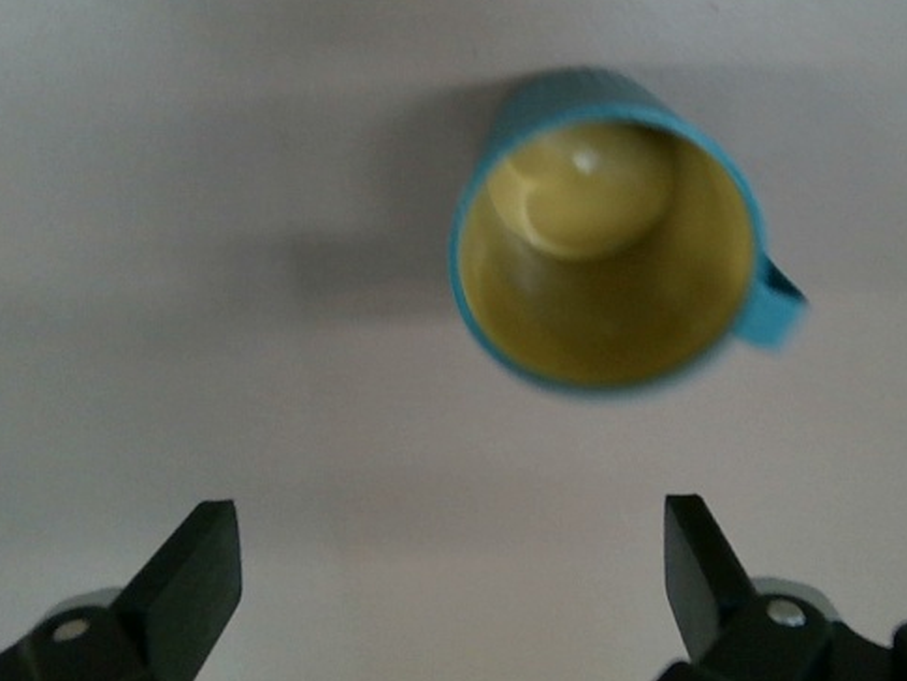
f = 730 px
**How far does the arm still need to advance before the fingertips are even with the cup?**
Around 11.2 centimeters.

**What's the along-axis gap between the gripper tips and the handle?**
Around 5.8 centimeters.

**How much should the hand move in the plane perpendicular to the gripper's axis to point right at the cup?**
Right by 5.3 centimeters and up by 4.1 centimeters.

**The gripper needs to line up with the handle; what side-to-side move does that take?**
Right by 9.5 centimeters.

